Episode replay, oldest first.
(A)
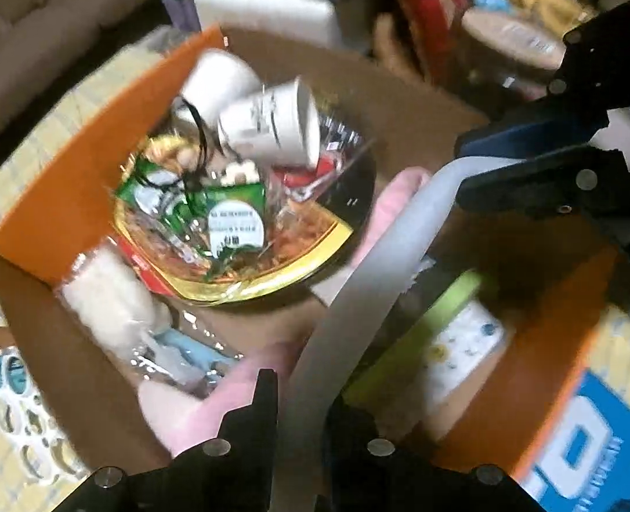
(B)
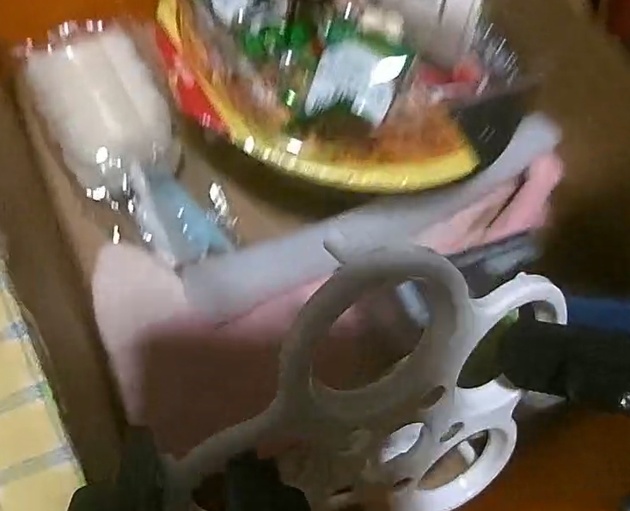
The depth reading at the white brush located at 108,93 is 0.203 meters.
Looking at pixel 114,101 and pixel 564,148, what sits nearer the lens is pixel 114,101.
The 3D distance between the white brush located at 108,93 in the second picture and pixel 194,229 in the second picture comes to 0.069 meters.
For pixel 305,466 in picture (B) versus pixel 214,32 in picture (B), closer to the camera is pixel 305,466 in picture (B).
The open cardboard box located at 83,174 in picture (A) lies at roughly 0.208 meters from the camera.
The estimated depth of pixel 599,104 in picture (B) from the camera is 0.219 meters.
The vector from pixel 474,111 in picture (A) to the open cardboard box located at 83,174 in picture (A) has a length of 0.250 meters.
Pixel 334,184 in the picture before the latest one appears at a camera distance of 0.202 meters.
